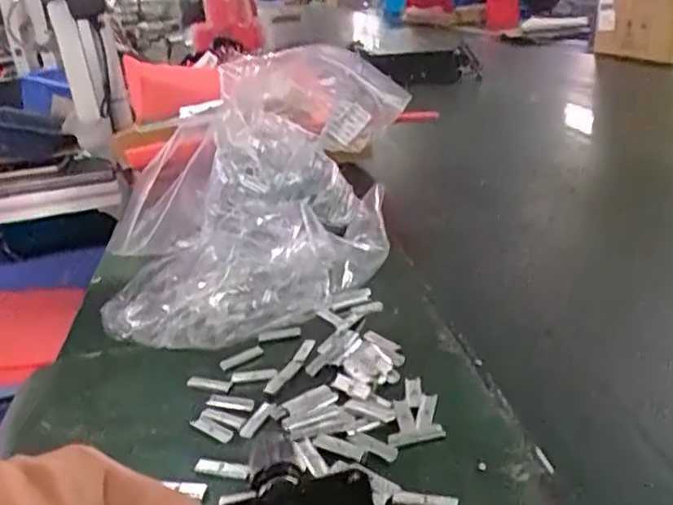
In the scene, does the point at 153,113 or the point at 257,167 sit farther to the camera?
the point at 153,113

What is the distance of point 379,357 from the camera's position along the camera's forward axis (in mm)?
412

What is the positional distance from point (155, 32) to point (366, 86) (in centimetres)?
199.5

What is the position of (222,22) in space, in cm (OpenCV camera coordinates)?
(-29.5, -59.4, 167.8)

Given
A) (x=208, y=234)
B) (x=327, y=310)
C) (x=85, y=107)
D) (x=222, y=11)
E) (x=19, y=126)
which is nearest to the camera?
(x=327, y=310)

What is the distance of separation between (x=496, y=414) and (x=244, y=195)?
272 mm

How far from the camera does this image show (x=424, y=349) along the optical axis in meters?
0.428

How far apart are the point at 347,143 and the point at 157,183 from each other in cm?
19.2

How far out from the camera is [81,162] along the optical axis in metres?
0.973

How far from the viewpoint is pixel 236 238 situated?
0.556m

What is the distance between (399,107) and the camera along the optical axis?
555 mm

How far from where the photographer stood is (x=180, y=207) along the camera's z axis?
647 mm

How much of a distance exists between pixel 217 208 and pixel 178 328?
141 millimetres

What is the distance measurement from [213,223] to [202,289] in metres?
0.124

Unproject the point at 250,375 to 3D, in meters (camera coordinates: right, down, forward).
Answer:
(-0.055, 0.079, 0.416)

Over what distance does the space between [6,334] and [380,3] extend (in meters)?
1.497

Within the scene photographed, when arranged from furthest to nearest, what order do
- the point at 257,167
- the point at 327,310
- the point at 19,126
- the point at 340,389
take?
the point at 19,126
the point at 257,167
the point at 327,310
the point at 340,389

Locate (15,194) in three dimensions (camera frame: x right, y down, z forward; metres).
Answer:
(-0.455, -0.082, 0.920)

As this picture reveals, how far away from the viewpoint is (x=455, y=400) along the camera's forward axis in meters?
0.372

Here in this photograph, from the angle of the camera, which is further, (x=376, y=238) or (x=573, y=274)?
(x=573, y=274)

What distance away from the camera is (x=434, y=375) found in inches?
15.77

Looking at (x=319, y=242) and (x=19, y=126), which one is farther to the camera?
(x=19, y=126)

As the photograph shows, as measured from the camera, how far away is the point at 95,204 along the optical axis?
924 mm
